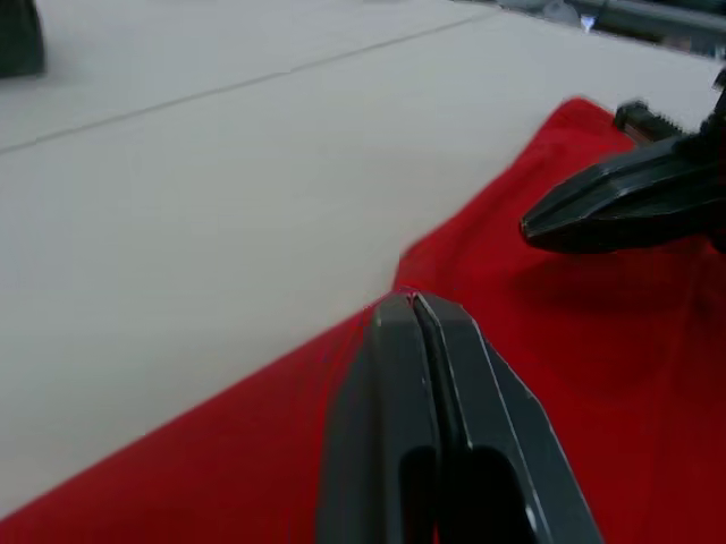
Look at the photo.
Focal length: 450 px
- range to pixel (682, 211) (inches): 6
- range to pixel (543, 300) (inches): 5
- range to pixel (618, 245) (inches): 6
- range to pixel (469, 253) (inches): 6
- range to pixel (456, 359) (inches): 3
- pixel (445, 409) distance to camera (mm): 61
